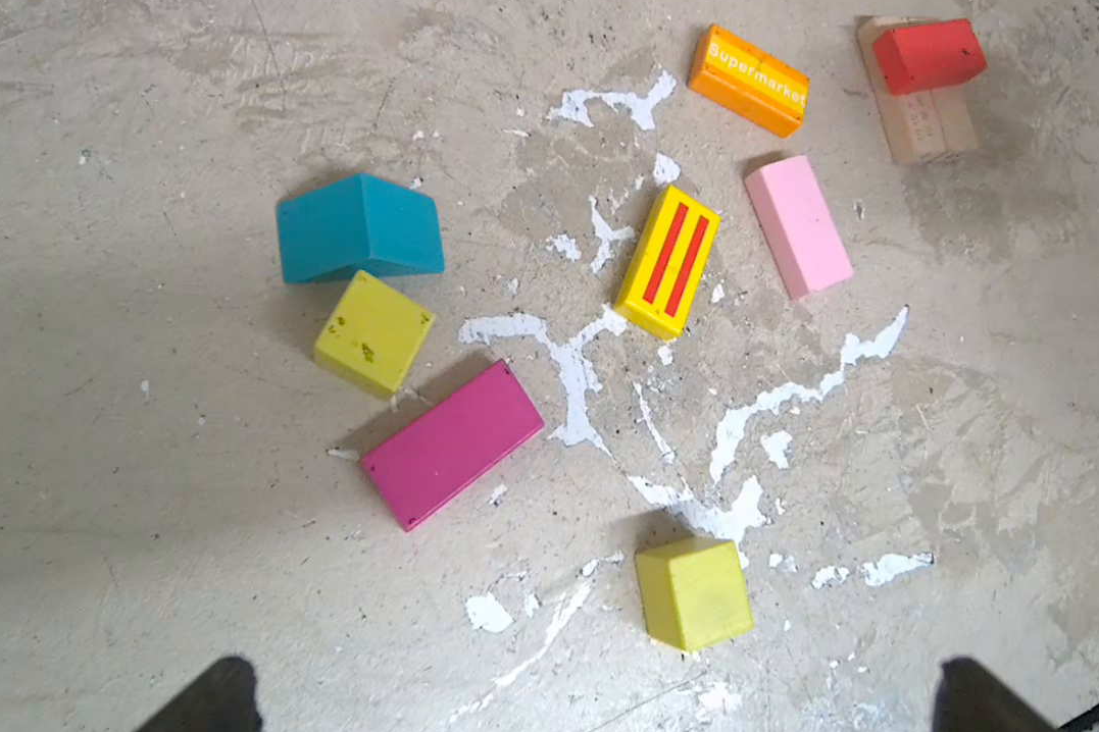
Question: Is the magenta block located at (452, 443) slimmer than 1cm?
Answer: no

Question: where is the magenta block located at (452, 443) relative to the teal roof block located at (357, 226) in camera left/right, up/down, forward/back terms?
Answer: right 3.1cm; down 7.1cm; forward 0.7cm

